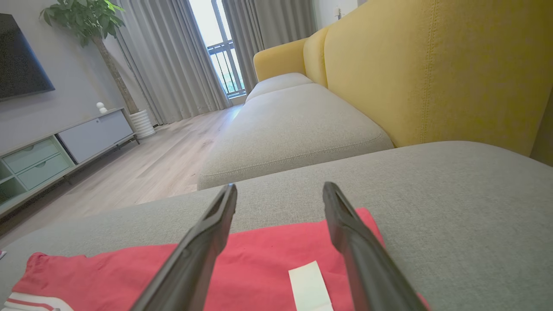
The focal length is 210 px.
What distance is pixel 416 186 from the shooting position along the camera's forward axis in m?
0.276

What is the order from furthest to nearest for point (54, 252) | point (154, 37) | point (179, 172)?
point (154, 37) > point (179, 172) > point (54, 252)

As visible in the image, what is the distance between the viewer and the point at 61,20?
221.9 centimetres

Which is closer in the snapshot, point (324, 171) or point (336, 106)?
point (324, 171)

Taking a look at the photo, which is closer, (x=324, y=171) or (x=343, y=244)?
(x=343, y=244)

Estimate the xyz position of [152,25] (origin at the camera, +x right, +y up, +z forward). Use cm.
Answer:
(-183.5, 217.1, 304.4)

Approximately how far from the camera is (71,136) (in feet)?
6.214

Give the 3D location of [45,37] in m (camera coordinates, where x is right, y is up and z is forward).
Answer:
(-2.483, 1.452, 2.103)

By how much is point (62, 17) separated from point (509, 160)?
3767 millimetres

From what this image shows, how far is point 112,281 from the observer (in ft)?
0.701

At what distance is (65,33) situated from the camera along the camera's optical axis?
233.8 cm

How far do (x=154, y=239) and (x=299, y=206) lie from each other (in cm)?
21.0

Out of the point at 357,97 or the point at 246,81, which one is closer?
the point at 357,97

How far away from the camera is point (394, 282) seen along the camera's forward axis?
60 mm

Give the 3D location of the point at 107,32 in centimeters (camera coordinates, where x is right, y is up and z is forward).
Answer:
(-202.9, 168.5, 244.4)

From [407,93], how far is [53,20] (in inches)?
143.59

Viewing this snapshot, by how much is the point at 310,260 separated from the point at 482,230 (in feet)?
0.561

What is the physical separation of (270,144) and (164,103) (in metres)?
3.652

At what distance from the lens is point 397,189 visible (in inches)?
10.89

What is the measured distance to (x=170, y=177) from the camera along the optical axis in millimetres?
1521

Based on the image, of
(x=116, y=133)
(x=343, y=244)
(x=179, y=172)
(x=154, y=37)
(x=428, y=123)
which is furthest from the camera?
(x=154, y=37)

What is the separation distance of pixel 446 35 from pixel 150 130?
3.433 metres

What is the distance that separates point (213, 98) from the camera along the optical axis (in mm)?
3537
